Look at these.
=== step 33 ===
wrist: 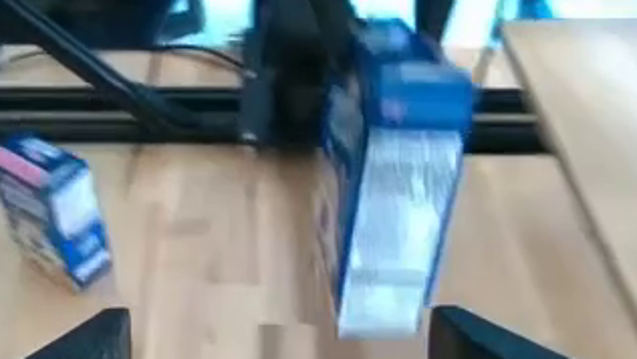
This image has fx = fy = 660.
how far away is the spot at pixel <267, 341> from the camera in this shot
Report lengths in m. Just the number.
0.510

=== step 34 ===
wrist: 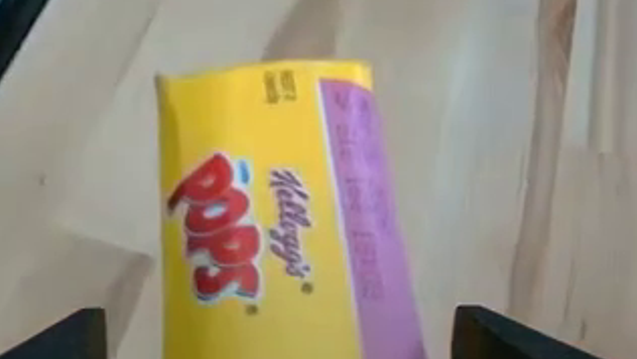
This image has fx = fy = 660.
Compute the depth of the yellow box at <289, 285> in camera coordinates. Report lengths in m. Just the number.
0.095

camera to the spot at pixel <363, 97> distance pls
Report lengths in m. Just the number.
0.119

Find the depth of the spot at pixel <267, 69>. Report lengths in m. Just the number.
0.116

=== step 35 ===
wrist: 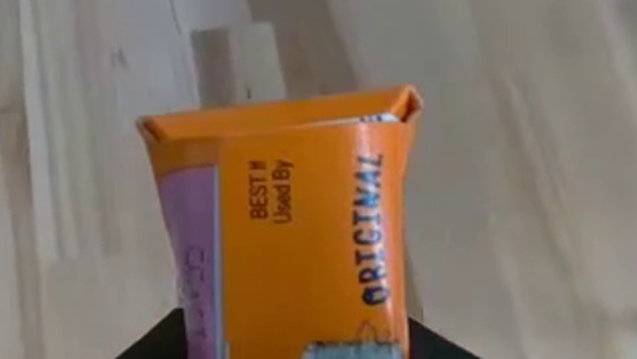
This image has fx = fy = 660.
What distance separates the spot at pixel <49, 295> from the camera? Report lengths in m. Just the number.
0.291

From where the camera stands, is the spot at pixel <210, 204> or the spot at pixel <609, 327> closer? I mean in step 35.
spot at pixel <210, 204>

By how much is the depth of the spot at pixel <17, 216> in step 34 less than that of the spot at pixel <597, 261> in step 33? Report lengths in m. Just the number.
0.367

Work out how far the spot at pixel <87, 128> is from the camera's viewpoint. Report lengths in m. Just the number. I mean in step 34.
0.262

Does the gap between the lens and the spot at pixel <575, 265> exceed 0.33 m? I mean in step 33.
Yes.

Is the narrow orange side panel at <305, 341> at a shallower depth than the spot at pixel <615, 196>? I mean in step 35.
Yes.

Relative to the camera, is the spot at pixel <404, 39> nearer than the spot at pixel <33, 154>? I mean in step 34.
No.

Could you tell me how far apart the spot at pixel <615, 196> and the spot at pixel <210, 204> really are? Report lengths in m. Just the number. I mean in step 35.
0.316

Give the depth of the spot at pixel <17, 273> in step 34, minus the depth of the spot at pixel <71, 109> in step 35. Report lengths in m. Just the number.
-0.096

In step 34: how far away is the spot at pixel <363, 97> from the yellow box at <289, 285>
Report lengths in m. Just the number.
0.040

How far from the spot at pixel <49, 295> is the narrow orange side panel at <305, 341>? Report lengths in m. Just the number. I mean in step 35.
0.249

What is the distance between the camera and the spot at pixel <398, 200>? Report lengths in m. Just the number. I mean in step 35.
0.086

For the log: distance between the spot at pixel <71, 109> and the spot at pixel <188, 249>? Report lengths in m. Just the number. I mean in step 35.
0.270

